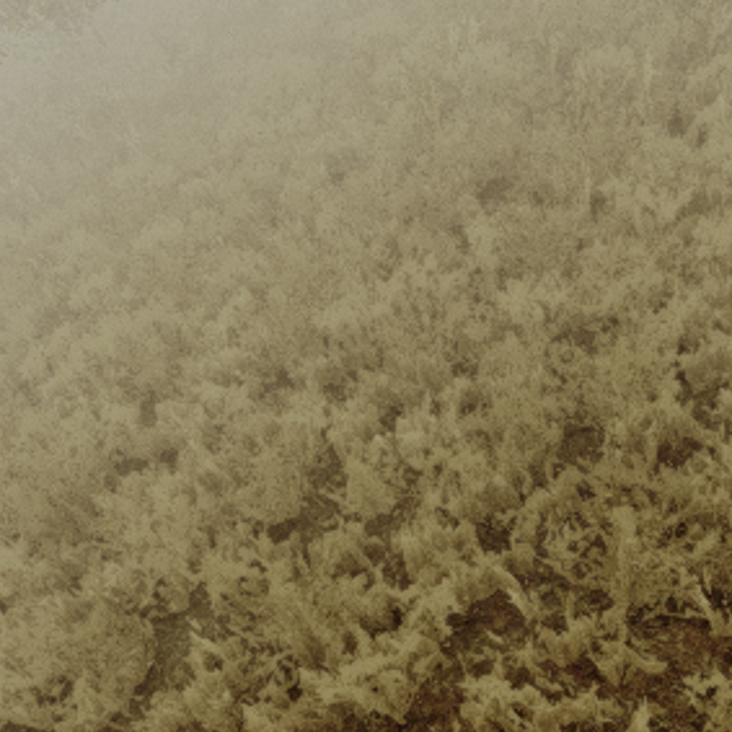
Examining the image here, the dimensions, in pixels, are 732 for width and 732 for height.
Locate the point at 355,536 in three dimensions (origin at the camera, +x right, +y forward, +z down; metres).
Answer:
(-0.07, 5.20, 1.11)

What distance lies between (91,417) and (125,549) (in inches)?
60.9

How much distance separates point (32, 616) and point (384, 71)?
693 centimetres

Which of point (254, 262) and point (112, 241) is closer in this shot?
point (254, 262)

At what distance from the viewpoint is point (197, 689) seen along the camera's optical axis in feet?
14.9

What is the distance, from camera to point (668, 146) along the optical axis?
22.2 ft

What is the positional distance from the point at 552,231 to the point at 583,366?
140 centimetres

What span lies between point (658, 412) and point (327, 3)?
33.7 ft

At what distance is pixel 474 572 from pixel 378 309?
2443mm

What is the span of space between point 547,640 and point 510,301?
2.66 metres

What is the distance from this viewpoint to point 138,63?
47.5 ft

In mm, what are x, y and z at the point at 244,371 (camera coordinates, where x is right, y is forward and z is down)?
(-1042, 7111, 83)

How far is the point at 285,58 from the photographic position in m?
11.1

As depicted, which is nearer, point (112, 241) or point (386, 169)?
point (386, 169)

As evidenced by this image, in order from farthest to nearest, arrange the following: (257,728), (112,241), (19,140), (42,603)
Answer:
(19,140) > (112,241) > (42,603) > (257,728)

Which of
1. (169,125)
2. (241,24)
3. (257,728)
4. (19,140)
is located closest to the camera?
(257,728)

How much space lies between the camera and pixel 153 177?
10375 mm

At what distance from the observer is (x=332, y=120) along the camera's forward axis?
10249 mm

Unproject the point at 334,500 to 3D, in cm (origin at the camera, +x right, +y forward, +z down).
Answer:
(-20, 532, 90)

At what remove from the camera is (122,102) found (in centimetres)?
1176

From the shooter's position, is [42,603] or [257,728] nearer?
[257,728]

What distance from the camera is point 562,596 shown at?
180 inches

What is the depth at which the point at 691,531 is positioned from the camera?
3.93 meters
